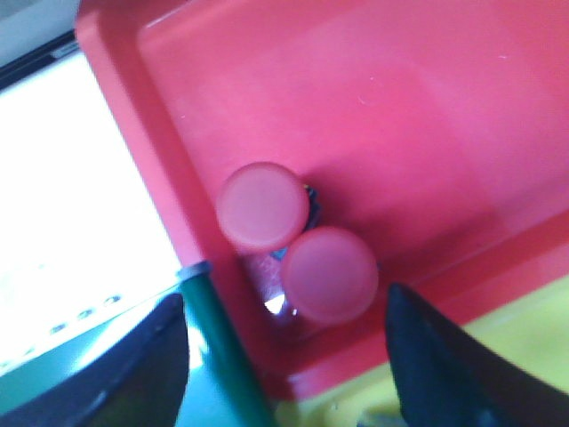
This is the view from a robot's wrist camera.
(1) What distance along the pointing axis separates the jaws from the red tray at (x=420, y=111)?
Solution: Estimated 0.156 m.
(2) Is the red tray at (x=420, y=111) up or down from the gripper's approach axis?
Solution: Move up.
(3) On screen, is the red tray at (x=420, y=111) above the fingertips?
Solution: Yes.
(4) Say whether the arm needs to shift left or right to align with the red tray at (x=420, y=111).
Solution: For the red tray at (x=420, y=111), it's right.
